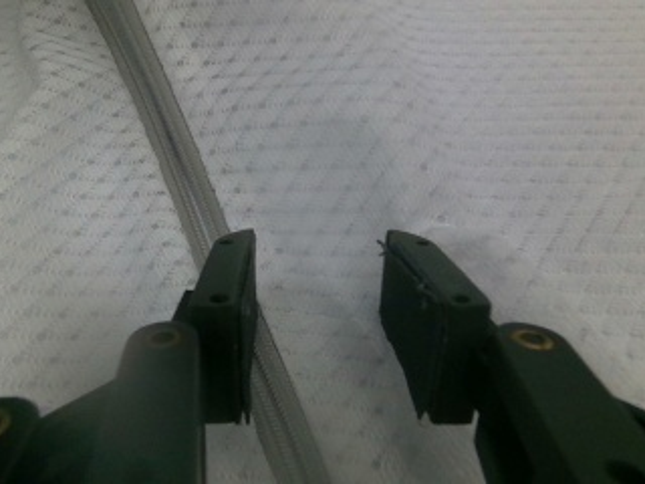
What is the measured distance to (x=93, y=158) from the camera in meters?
0.128

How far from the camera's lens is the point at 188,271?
0.328 feet

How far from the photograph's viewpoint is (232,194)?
118 millimetres

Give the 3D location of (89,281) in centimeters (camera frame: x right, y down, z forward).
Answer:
(-6.4, 1.1, 11.4)

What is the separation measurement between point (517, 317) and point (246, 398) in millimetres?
61

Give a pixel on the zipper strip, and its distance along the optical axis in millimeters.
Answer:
(166,142), 131 millimeters

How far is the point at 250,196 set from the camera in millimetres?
125

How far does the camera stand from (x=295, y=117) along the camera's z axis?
13.4 cm

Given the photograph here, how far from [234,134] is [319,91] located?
0.098ft

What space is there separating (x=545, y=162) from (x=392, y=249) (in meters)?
0.073

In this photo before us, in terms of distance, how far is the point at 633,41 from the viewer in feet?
0.516

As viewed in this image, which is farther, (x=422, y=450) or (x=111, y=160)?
(x=111, y=160)

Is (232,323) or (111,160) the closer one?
(232,323)

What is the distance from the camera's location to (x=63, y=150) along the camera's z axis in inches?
4.98

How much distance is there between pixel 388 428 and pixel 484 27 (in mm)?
137

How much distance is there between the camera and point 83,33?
146mm

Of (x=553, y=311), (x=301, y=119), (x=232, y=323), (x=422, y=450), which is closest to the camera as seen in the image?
(x=232, y=323)

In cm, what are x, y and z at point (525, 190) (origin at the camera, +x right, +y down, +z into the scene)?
(5.8, -1.5, 13.1)
